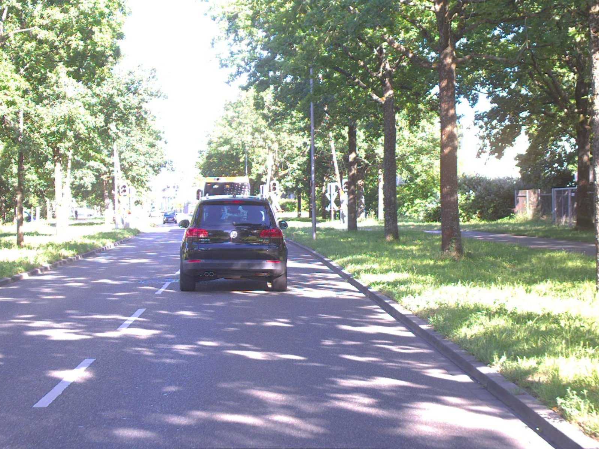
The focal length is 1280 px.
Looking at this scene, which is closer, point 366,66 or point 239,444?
point 239,444

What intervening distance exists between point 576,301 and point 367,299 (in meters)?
4.35

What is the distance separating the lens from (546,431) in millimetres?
8611

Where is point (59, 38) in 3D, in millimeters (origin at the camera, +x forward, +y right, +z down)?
(33391, -6262, -4824)

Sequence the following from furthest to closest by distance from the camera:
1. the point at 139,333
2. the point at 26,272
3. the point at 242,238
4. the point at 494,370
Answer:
the point at 26,272 > the point at 242,238 > the point at 139,333 > the point at 494,370

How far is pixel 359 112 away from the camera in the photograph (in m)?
44.6

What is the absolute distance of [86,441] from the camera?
26.9 feet

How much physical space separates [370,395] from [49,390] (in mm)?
2622

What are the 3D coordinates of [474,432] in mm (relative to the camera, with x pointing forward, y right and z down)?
(8664, 1175, 1392)

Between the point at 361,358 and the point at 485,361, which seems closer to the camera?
the point at 485,361

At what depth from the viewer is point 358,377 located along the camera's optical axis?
37.0 feet

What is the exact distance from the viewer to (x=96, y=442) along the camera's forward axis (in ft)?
26.8

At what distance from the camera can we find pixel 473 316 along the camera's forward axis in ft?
46.4

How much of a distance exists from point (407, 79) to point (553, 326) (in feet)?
89.2

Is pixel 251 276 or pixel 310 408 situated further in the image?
pixel 251 276

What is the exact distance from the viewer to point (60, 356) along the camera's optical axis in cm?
1288

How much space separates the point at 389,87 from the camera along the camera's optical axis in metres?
40.9

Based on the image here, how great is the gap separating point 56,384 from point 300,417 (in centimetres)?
261

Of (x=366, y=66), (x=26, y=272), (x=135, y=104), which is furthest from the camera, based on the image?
(x=135, y=104)

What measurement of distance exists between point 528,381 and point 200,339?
5.12m

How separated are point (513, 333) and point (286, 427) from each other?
4.88 meters

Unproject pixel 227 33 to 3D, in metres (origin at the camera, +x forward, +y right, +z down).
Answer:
(40.23, -2.25, -5.97)

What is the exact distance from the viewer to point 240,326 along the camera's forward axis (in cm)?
1578
